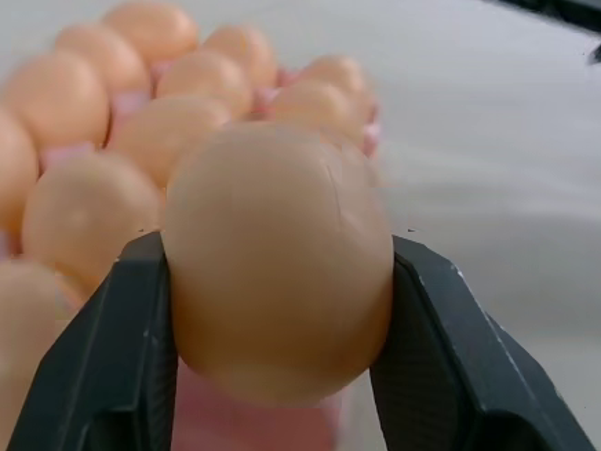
> How much jaw opening does the smooth pale-orange egg located at x=276, y=233 require, in cm? Just the number.
3.3
> How far from the camera would you say the smooth pale-orange egg located at x=276, y=233 is, in cm? Just the number.
7.7
